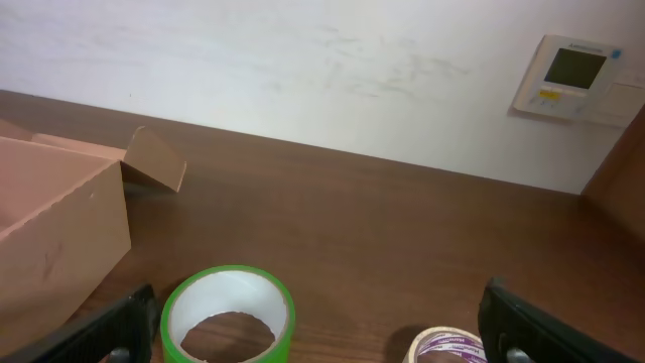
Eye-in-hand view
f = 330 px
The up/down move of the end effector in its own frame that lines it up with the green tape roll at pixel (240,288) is 4.6 in down.
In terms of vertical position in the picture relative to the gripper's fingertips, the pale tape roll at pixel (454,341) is further down.
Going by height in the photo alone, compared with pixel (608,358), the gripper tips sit higher.
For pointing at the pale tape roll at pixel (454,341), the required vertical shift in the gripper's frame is down.
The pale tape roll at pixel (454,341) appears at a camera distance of 10.8 in.
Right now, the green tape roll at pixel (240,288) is 7.3 in from the gripper tips.
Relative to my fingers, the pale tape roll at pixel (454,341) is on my right.
